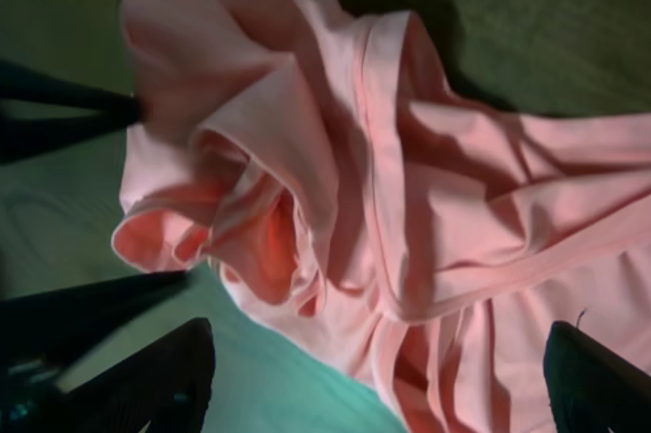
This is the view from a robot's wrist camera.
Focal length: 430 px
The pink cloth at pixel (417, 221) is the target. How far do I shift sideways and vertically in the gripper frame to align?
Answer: The gripper should go 0.018 m right and 0.028 m down.
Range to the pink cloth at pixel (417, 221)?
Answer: Approximately 0.212 m.
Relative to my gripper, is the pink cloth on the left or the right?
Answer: Right, that's it.
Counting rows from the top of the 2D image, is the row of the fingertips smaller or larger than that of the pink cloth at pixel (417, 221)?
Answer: The row number is larger for the fingertips.
